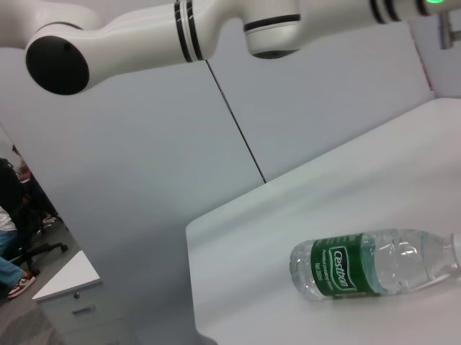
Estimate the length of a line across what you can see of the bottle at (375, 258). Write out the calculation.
True size: about 5.9 cm
Edge pixels: (373, 231), (378, 293)
Size in pixels = sqrt((378 - 373)^2 + (293 - 231)^2) = 62 px
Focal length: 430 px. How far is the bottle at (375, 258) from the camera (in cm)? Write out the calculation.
Distance = focal length * true size / size in pixels = 430 * 5.9 / 62 = 40.9 cm
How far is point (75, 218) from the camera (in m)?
0.853
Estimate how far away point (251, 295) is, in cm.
53.6
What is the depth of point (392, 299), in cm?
41.9
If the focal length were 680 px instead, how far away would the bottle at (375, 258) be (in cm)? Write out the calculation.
Distance = focal length * true size / size in pixels = 680 * 5.9 / 62 = 64.7 cm
